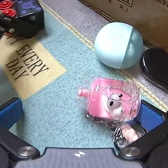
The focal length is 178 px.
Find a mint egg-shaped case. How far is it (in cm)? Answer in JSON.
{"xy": [118, 44], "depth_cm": 17.2}
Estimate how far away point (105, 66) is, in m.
0.18
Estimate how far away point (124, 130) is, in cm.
11.6
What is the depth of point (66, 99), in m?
0.16
